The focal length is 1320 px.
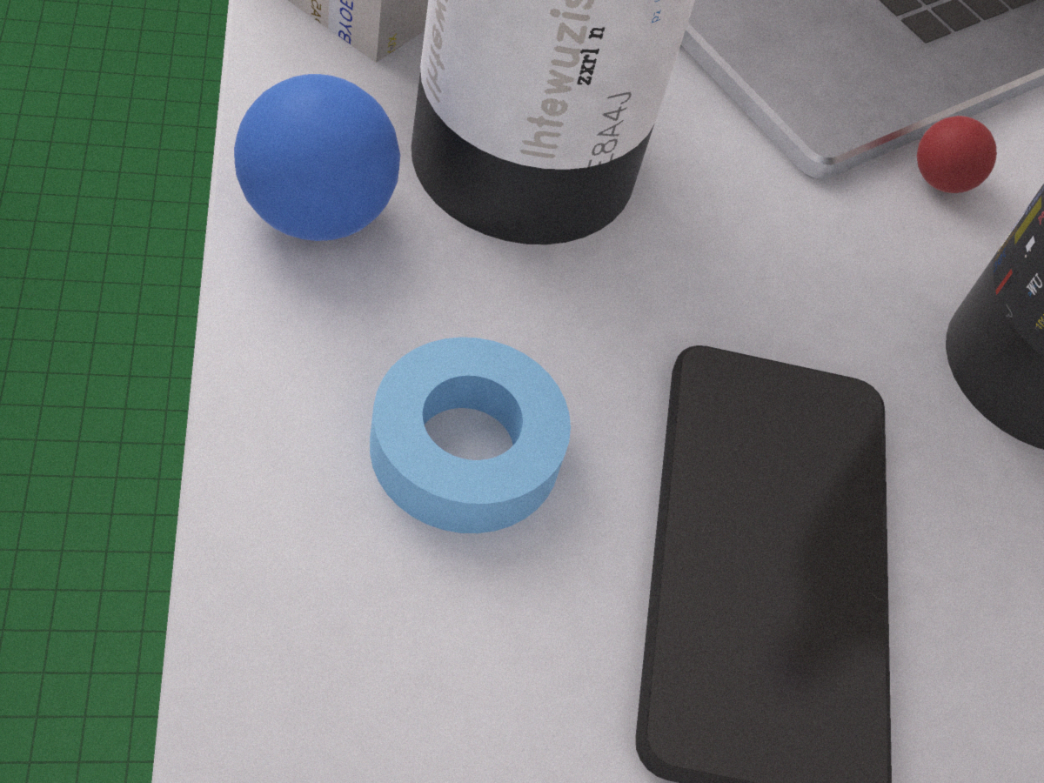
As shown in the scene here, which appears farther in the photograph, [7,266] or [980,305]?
[7,266]

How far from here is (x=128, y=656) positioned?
1.23 m

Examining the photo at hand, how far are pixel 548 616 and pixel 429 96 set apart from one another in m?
0.19

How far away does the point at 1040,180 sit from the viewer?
551 millimetres

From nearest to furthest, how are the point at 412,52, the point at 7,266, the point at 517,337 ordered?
1. the point at 517,337
2. the point at 412,52
3. the point at 7,266

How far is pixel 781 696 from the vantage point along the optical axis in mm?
390

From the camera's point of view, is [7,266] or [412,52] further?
[7,266]

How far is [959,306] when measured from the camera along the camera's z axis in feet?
1.63

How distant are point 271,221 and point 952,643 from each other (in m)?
0.26

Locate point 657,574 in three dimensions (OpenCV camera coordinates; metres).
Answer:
(0.042, 0.057, 0.408)

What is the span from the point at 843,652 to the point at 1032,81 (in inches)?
11.87

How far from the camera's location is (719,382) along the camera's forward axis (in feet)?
1.49

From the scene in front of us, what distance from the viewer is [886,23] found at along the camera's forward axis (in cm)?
57.5

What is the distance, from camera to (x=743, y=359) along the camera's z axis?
46.1 cm

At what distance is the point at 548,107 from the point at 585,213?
5.8cm

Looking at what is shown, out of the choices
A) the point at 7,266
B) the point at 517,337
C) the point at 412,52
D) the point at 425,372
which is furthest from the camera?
the point at 7,266

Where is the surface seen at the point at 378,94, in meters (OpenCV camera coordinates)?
(-0.056, -0.117, 0.519)

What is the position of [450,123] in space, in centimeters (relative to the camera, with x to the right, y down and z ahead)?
(-2.5, -9.3, 45.6)

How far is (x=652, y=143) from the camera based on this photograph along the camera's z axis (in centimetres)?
52.7

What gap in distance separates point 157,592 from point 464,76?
3.093 feet

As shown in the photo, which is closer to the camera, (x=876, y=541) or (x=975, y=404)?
(x=876, y=541)

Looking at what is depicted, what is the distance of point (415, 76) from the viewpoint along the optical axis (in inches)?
20.78

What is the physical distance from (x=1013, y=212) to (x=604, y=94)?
0.675 feet
